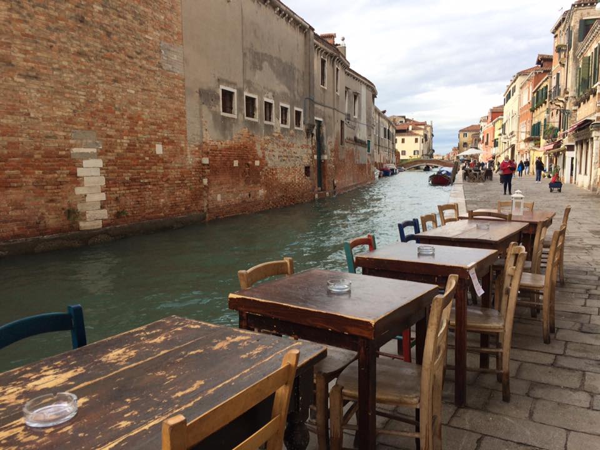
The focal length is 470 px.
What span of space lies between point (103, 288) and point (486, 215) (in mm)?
5077

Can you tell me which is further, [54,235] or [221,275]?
[54,235]

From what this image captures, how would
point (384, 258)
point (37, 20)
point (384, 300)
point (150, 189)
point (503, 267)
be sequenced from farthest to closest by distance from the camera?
point (150, 189)
point (37, 20)
point (503, 267)
point (384, 258)
point (384, 300)

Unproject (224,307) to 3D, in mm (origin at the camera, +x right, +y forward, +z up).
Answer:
(-865, 5383, -936)

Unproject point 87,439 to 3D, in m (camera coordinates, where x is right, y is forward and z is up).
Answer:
(-0.55, 1.22, -0.55)

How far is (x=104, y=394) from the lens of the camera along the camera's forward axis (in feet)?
4.80

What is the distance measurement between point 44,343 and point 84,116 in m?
6.27

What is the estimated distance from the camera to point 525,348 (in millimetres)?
3582

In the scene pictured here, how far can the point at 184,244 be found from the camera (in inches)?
376

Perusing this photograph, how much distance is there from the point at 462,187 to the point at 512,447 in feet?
72.4

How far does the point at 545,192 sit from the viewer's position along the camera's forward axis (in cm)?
1894

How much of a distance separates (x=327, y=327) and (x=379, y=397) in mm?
407

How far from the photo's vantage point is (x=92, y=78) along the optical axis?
9539 millimetres

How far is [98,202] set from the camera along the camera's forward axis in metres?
9.71

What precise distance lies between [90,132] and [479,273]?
28.4 feet

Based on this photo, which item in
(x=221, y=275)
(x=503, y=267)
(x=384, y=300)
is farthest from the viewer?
(x=221, y=275)

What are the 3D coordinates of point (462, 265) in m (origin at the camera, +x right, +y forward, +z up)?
(1.01, 2.93, -0.25)

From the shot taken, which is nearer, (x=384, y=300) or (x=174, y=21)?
(x=384, y=300)

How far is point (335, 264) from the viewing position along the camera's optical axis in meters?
7.43

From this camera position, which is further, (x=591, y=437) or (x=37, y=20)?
(x=37, y=20)

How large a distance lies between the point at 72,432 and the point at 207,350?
60 cm

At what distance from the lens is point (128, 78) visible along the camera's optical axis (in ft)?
34.1

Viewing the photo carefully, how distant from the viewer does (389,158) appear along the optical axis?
52719 mm
